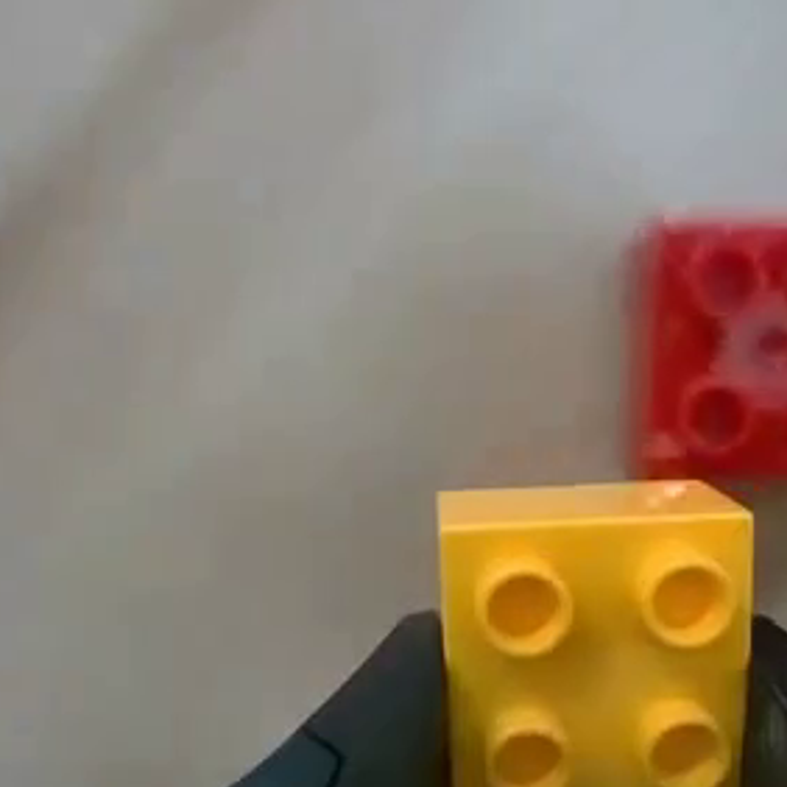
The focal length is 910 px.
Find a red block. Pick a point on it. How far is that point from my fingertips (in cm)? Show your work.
Where the fingertips would meet: pixel (576, 668), depth ~ 11.0 cm
Red block: pixel (774, 353), depth ~ 10.9 cm
Forward = object depth - fingertip depth = 10.9 - 11.0 = -0.1 cm
Right of the fingertips ~ 2.4 cm
Down from the fingertips ~ -3.8 cm
Straight-line distance = sqrt(forward**2 + right**2 + down**2) = sqrt((-0.1)**2 + 2.4**2 + (-3.8)**2) = 4.5 cm
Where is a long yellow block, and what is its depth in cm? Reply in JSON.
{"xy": [590, 710], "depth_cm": 9.1}
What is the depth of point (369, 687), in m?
0.08
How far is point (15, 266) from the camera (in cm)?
12.6
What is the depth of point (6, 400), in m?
0.13
